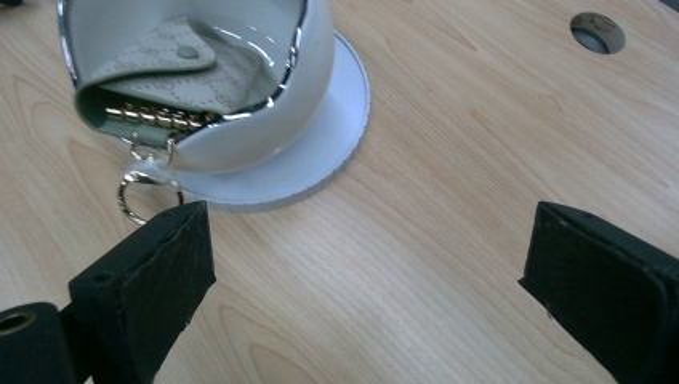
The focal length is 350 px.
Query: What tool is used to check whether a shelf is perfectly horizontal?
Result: A spirit level
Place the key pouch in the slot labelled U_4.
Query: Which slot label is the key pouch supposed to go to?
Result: U_4
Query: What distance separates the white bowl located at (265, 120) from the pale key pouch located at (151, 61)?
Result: 6.2 cm.
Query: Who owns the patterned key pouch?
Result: The photo can't tell me who owns the pouch.
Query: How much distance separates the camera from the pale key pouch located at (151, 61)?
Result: 15.9 cm.
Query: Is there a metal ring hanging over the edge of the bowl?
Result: Yes, there is.
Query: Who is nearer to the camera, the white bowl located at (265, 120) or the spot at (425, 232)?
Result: The white bowl located at (265, 120).
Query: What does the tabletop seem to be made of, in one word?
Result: Wood
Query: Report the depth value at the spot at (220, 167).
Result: 16.7 cm.
